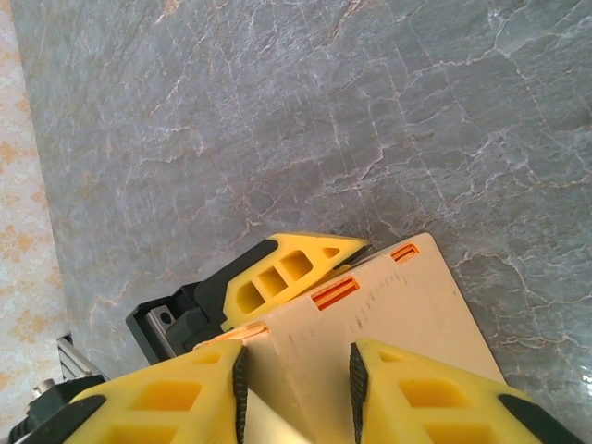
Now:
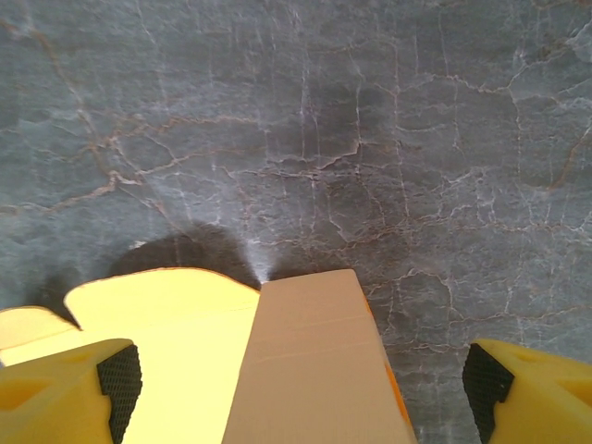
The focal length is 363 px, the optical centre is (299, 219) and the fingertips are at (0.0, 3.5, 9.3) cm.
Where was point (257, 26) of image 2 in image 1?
[297, 94]
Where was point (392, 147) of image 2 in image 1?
[409, 142]
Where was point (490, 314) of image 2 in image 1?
[583, 294]
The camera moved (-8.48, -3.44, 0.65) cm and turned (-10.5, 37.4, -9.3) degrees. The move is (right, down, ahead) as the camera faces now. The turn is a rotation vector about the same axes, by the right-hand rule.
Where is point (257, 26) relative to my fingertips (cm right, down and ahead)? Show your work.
Same point in image 1: (297, 94)
Lens distortion: small
Without the rotation = (297, 94) rotated by (10.5, -37.4, 9.3) degrees = (42, -55)
Disparity in x = 42 - 257 = -215 px
Pixels from centre = 42 - 299 = -257 px
Depth = (focal length * move right - pixels from centre * move ahead) / disparity = (363 * (-8.48) - (-257) * 0.65) / (-215) = (-3078.24 - (-167.05)) / (-215) = -2911.19 / (-215) = 13.5 cm
Right of the camera = (x - centre x) * depth / focal length = (257 - 299) * 13.5 / 363 = -1.6 cm
Down from the camera = (y - centre y) * depth / focal length = (26 - 219) * 13.5 / 363 = -7.2 cm
Offset = (right, down, depth) - fingertips = (-1.6, -7.2, 13.5) - (0.0, 3.5, 9.3) = (-1.6, -10.7, 4.2) cm
Between the fingers? no
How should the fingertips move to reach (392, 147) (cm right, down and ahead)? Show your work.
Same point in image 1: (409, 142)
Lens distortion: small
Without the rotation = (409, 142) rotated by (10.5, -37.4, 9.3) degrees = (181, 66)
Disparity in x = 181 - 392 = -211 px
Pixels from centre = 181 - 299 = -118 px
Depth = (focal length * move right - pixels from centre * move ahead) / disparity = (363 * (-8.48) - (-118) * 0.65) / (-211) = (-3078.24 - (-76.7)) / (-211) = -3001.54 / (-211) = 14.2 cm
Right of the camera = (x - centre x) * depth / focal length = (392 - 299) * 14.2 / 363 = 3.6 cm
Down from the camera = (y - centre y) * depth / focal length = (147 - 219) * 14.2 / 363 = -2.8 cm
Offset = (right, down, depth) - fingertips = (3.6, -2.8, 14.2) - (0.0, 3.5, 9.3) = (3.6, -6.3, 4.9) cm
Between the fingers? no
